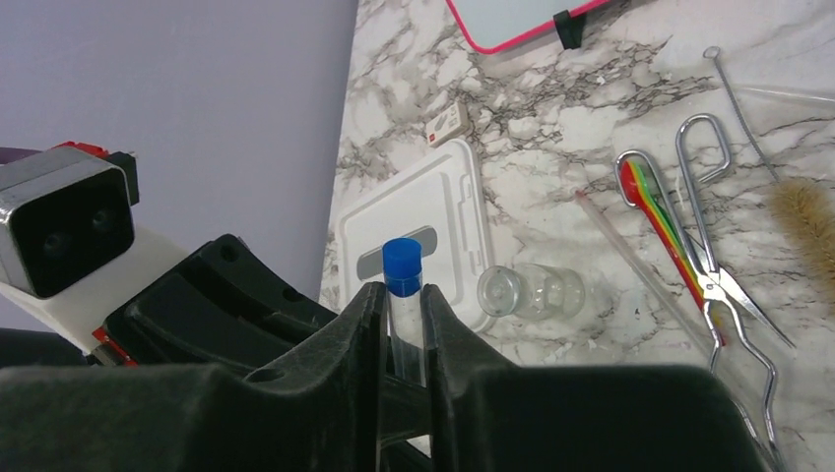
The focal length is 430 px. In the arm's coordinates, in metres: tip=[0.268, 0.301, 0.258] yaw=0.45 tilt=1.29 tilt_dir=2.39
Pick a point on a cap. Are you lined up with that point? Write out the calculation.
Cap: pixel (402, 264)
Spot straight below the gripper: (680, 314)
Error right in the image: about 0.012 m, after correcting for the viewing angle (in raw pixels, the point is left of the landing spot)
Error up in the image: about 0.008 m
Image right, in the arm's axes = (cos(yaw), sin(yaw)) = (cos(0.45), sin(0.45)) = (0.900, 0.435)
Image up, in the arm's axes = (-sin(yaw), cos(yaw)) = (-0.435, 0.900)
Move = error right * image right + error up * image up = 0.012 * (0.900, 0.435) + 0.008 * (-0.435, 0.900) = (0.007, 0.012) m
Goal = tip + move = (0.268, 0.301) + (0.007, 0.012) = (0.275, 0.313) m
Length of the move = sqrt(0.007^2 + 0.012^2) = 0.014 m
Lined up (within 0.02 m)? 0.014 < 0.02, so yes
